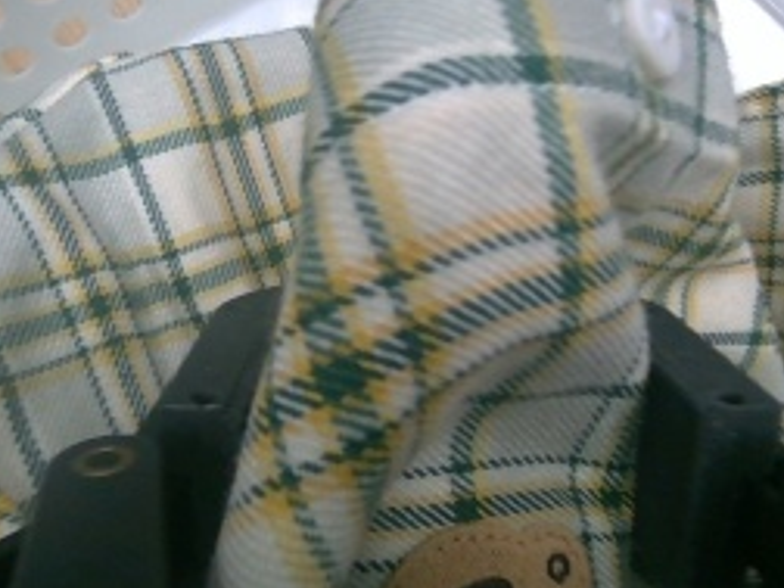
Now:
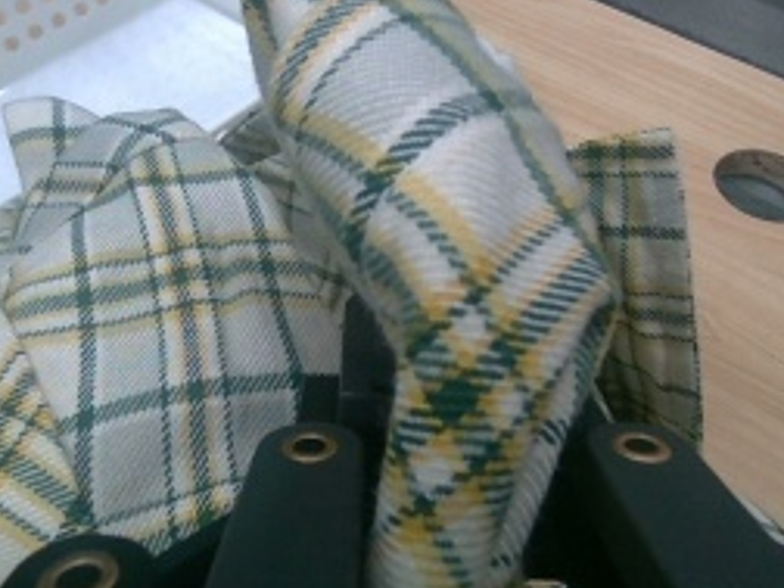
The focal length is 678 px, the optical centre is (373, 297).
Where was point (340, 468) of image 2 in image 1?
on the gripper
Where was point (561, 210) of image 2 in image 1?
moved
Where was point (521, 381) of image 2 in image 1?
moved
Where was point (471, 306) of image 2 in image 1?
moved
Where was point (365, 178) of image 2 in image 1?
moved
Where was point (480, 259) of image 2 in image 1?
moved
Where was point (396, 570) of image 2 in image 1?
moved
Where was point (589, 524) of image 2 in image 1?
on the gripper
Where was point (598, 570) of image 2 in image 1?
on the gripper
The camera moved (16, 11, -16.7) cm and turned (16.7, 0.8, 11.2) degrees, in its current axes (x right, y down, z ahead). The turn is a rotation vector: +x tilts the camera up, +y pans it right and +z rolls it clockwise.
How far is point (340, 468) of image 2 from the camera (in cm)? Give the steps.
Match in image 1: it moves with the camera, so can't triangulate
Estimated depth: about 7.2 cm
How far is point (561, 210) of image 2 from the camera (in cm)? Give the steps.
Match in image 1: it moved, so can't triangulate
Estimated depth: about 7.3 cm
